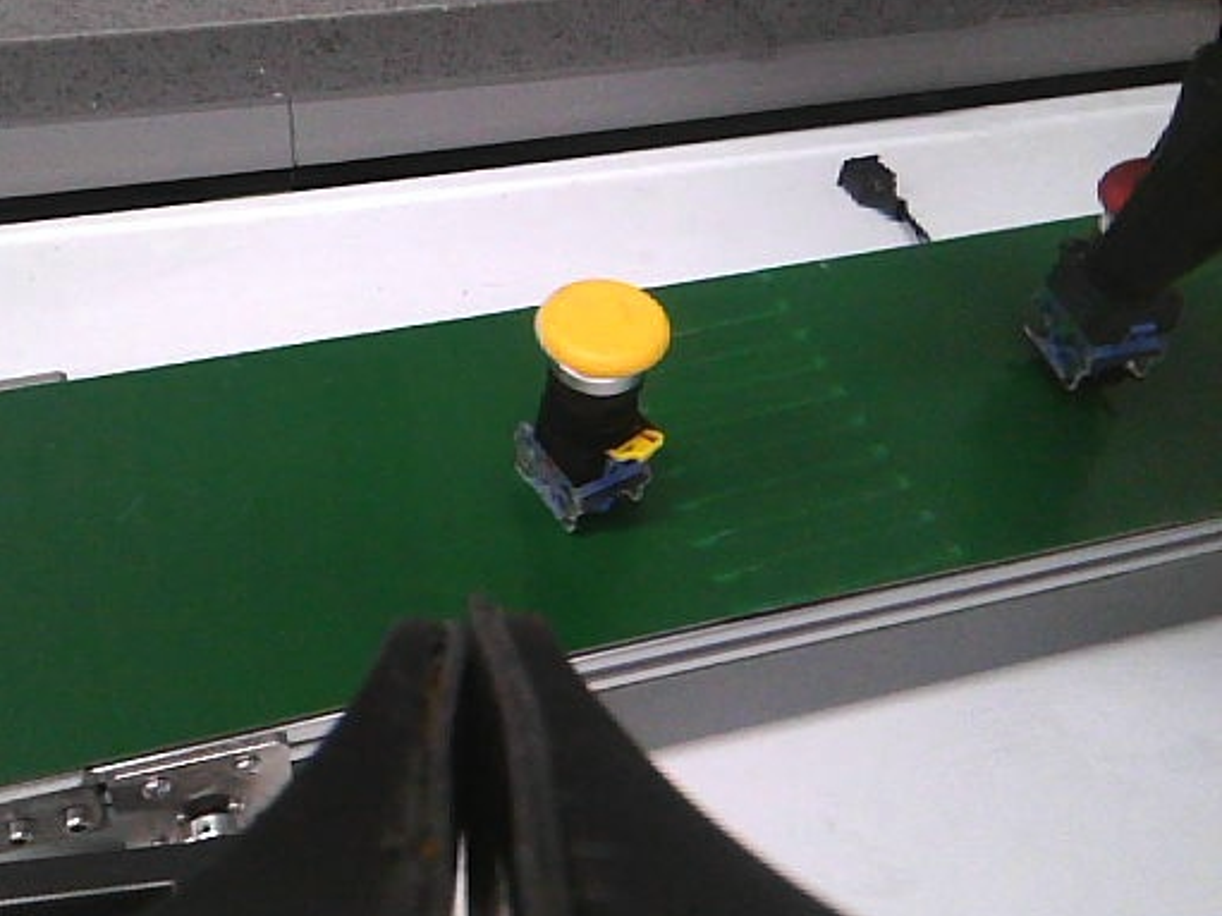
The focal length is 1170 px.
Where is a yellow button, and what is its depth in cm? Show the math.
Location: (603, 328)
Opposite edges: (536, 328), (668, 328)
Size in pixels = 668 - 536 = 132 px
Real size ≈ 3.5 cm
Distance from the camera = focal length * real size / size in pixels = 1170 * 3.5 / 132 = 31.0 cm
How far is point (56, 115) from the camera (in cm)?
54.0
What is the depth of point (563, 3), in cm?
54.8
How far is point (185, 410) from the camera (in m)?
0.403
